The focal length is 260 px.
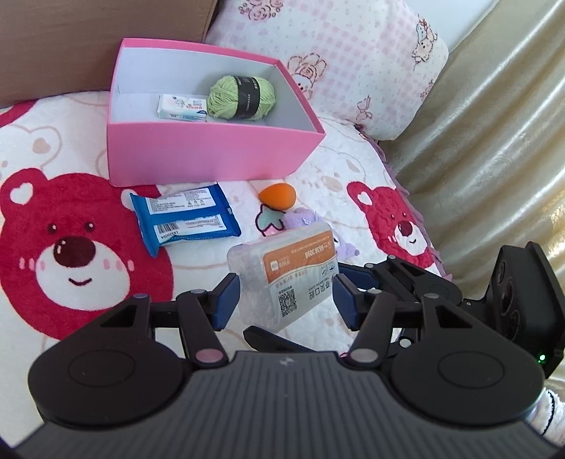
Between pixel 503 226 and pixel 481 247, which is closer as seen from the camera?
pixel 503 226

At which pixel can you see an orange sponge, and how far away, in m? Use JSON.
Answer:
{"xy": [277, 194], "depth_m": 0.373}

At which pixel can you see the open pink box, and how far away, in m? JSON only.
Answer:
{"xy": [212, 159], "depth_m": 0.314}

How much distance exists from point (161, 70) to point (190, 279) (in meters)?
0.334

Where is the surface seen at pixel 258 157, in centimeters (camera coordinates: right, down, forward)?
(-3.5, -8.2, 34.9)

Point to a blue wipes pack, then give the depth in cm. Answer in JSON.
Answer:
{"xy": [184, 215], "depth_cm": 29.7}

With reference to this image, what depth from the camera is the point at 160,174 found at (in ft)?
0.987

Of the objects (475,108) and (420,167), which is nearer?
(475,108)

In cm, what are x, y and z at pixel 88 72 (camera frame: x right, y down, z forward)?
(-31.0, -23.0, 28.1)

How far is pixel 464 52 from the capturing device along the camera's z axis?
619mm

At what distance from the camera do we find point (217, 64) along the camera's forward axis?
1.268 ft

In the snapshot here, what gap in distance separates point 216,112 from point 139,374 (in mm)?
417

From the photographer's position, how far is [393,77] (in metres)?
0.557

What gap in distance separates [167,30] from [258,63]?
175 mm

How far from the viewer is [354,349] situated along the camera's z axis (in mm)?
62

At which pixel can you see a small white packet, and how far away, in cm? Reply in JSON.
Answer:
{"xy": [182, 108], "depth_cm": 37.2}

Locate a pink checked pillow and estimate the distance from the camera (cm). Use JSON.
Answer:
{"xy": [338, 60], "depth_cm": 48.5}

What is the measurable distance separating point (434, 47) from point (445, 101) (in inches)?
10.20

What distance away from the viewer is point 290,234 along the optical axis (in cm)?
17.0

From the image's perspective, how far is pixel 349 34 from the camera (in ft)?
1.432

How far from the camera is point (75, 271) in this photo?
210 mm

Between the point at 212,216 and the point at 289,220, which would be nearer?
the point at 212,216
